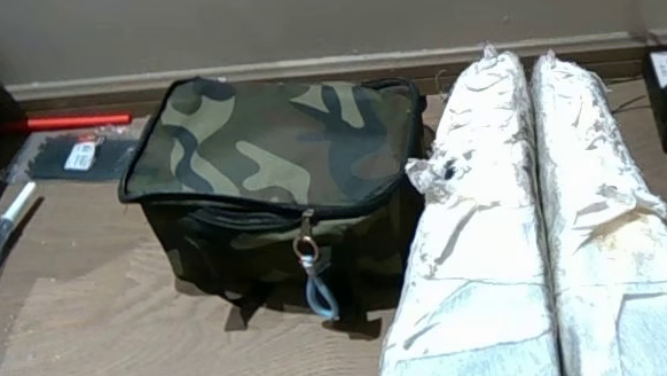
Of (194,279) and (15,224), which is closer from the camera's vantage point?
(194,279)

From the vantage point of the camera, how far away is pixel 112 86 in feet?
3.829

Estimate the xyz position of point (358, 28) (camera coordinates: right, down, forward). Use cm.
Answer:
(3.6, -22.3, 103.7)

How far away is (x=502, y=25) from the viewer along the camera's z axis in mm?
1001

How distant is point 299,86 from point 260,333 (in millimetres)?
290

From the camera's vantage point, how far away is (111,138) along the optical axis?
1.169 meters

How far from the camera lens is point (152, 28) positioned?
3.543 feet

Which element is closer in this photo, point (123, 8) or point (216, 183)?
point (216, 183)

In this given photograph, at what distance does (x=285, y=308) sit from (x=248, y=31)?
0.398 meters

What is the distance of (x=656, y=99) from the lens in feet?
3.062

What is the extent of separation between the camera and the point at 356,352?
85.1 centimetres

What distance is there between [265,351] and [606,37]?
2.010 feet

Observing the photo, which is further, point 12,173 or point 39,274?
point 12,173

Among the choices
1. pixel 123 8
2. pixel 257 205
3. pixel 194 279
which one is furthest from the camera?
pixel 123 8

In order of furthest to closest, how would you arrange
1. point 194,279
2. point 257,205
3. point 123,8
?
point 123,8
point 194,279
point 257,205

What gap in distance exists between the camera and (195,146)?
0.864 meters

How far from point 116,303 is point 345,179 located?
36.1cm

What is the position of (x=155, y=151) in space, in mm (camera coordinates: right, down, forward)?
(-194, -42, 875)

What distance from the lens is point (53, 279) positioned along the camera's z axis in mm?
1027

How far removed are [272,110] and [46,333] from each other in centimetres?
38.5

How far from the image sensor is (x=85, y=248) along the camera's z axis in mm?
1051

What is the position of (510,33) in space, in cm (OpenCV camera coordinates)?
(24.7, -21.5, 100.5)

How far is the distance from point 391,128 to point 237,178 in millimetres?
173
